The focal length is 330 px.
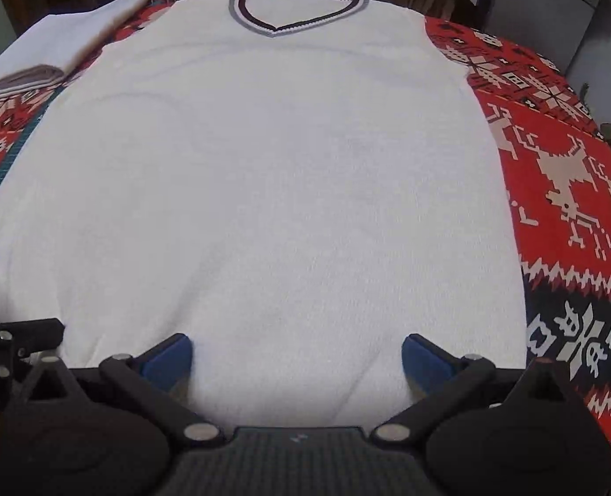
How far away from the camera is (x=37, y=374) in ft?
0.195

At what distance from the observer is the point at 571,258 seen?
187 mm

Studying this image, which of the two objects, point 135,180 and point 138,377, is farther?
point 135,180

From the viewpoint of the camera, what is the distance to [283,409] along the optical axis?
13.2 centimetres

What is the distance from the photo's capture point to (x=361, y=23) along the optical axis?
33.0 cm

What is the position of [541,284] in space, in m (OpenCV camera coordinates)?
(0.158, 0.023, 0.176)

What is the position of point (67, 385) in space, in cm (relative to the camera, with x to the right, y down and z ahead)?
(-5.8, 3.3, 5.8)

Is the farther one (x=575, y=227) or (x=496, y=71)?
(x=496, y=71)

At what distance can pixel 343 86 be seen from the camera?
0.817 ft

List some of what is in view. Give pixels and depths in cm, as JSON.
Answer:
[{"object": "red patterned tablecloth", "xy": [574, 180], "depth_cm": 22.7}]

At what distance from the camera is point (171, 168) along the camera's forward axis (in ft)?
0.640

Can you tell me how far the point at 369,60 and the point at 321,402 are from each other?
0.294m

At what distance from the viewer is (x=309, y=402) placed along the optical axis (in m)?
0.134

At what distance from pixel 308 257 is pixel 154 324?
86mm

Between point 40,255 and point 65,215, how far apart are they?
0.032 m

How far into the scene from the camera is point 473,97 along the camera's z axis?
0.852 ft

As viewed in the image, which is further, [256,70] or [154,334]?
[256,70]

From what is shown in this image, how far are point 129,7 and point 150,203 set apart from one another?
0.427m
